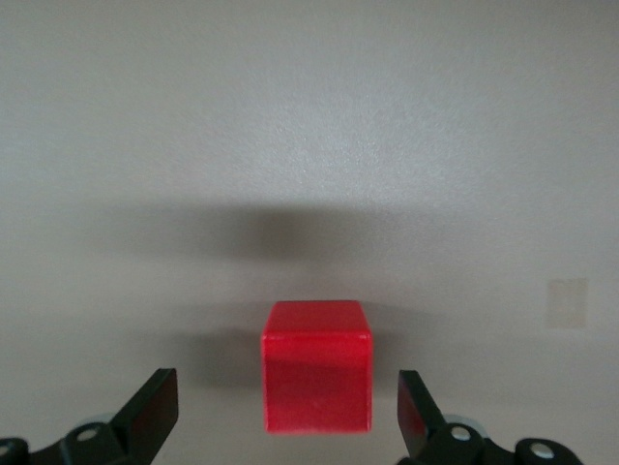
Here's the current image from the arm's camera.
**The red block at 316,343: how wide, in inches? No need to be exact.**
2 inches

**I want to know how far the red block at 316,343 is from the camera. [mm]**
175 millimeters

